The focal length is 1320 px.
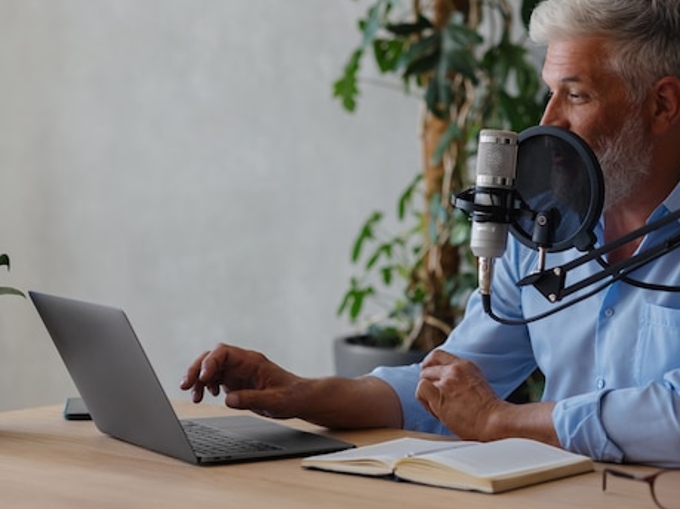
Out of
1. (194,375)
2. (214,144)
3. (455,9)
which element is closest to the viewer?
(194,375)

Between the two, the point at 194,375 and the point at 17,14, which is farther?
the point at 17,14

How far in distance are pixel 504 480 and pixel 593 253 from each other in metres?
0.27

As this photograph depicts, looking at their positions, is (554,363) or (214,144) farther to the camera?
(214,144)

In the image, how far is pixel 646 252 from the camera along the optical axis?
4.76ft

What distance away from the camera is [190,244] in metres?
4.41

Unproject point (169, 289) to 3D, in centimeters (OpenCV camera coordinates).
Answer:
(-57, 12, 446)

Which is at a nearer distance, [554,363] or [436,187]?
[554,363]

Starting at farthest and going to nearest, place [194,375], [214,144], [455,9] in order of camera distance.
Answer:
[214,144] → [455,9] → [194,375]

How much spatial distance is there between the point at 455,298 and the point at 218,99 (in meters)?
1.19

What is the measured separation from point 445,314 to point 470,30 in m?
0.79

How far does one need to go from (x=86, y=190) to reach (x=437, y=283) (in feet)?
4.92

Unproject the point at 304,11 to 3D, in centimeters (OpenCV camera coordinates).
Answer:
(-11, -76, 414)

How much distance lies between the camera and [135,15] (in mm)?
4421

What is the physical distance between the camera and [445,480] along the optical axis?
1.51 meters

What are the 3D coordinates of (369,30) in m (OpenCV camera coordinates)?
(0.08, -0.61, 3.61)

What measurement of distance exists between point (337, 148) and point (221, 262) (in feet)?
1.89

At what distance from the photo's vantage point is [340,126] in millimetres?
4103

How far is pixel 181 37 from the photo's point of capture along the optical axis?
171 inches

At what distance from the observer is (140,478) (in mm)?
1535

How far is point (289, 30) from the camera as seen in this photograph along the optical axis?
416 centimetres

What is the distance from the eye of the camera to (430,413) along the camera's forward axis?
202 centimetres

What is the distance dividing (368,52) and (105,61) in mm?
976
